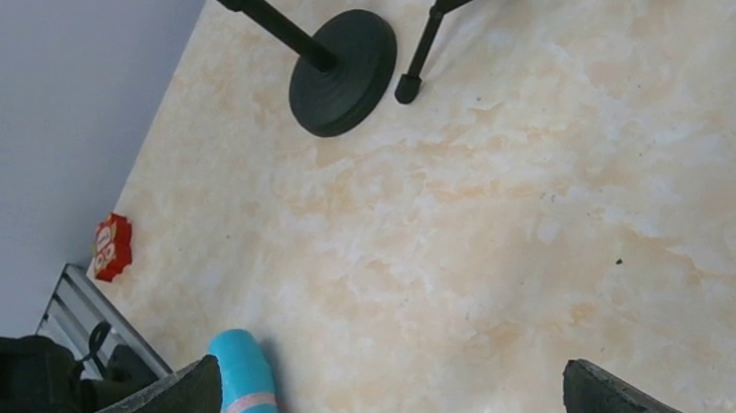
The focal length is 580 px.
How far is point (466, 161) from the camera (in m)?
0.390
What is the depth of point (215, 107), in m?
0.607
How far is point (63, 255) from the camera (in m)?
0.726
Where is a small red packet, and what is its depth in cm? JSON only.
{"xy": [114, 229], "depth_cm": 64.3}
